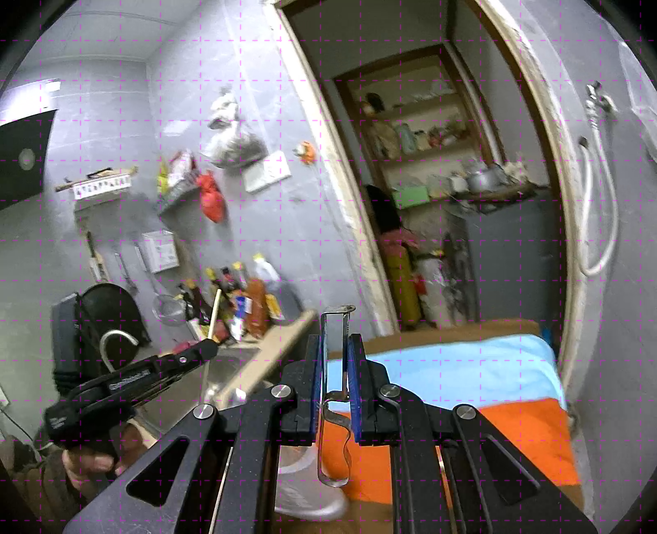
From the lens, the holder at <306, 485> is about 7.7 in away.
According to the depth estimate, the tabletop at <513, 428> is 9.0 in from the camera.
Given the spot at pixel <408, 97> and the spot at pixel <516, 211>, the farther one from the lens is the spot at pixel <408, 97>.
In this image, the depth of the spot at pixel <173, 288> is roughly 36.4 in.
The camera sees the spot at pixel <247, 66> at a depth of 25.0 in.
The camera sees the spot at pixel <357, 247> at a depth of 30.5 in.
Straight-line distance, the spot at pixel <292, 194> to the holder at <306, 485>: 29.8 in.
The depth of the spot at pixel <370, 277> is 31.4 in.
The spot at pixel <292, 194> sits 30.4 in from the camera.
